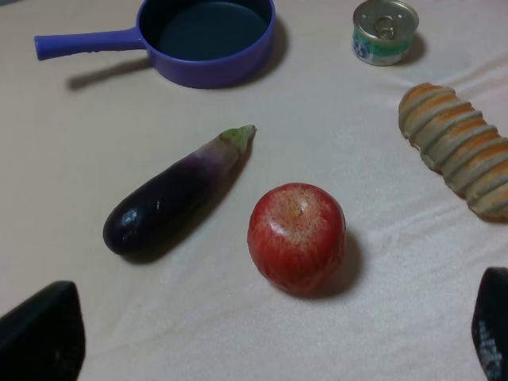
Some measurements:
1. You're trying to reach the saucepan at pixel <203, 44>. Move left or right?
left
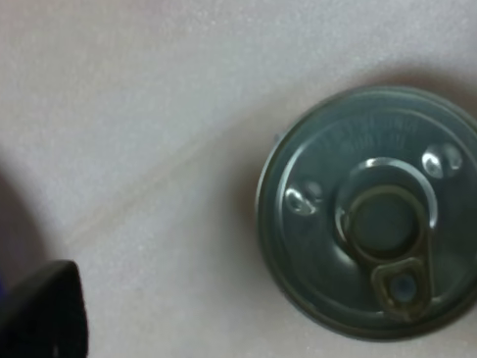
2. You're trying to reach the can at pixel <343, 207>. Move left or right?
right
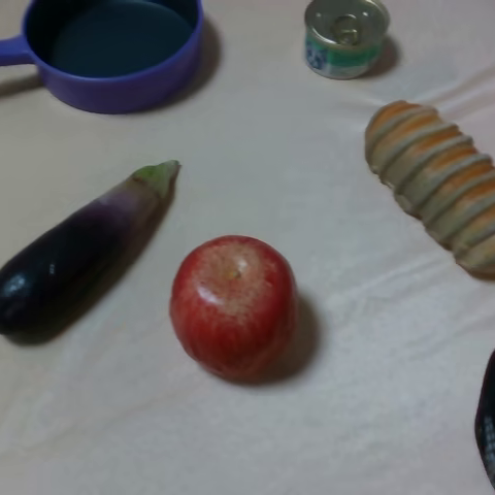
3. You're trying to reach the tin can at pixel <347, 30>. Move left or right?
right
